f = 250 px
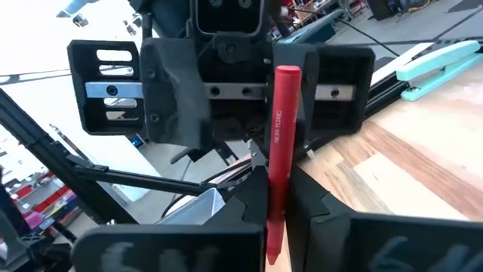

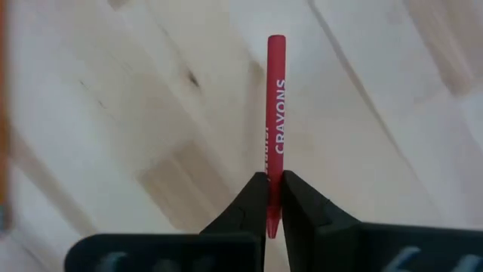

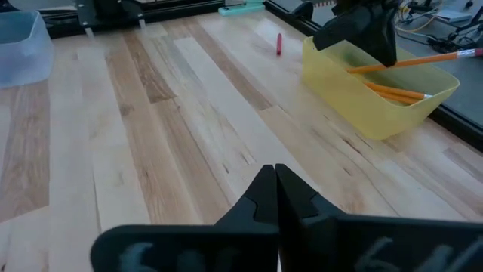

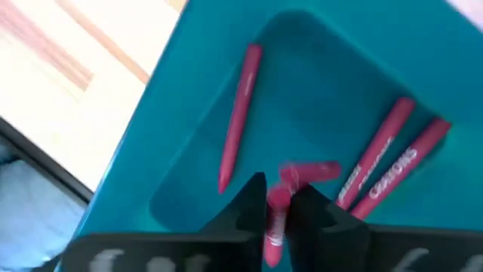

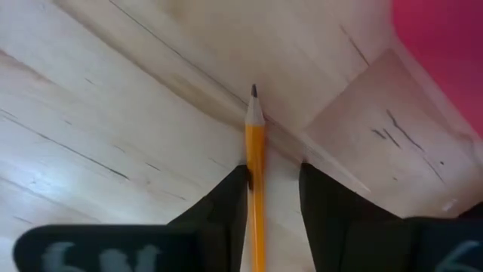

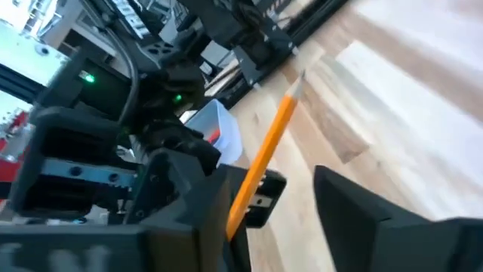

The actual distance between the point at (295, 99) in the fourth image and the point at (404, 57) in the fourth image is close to 5.4 cm.
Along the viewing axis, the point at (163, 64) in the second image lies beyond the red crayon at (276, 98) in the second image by 2.9 cm.
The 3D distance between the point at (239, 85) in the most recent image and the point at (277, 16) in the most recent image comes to 20.7 cm.
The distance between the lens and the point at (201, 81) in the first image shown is 11.4 cm.
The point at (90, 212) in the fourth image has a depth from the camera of 13.2 cm.
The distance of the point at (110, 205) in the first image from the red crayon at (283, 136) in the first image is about 54.0 cm.
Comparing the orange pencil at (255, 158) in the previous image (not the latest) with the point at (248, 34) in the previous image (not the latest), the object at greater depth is the orange pencil at (255, 158) in the previous image (not the latest).
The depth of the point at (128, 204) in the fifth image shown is 11.2 cm.
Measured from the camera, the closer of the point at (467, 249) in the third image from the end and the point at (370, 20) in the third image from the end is the point at (467, 249) in the third image from the end.
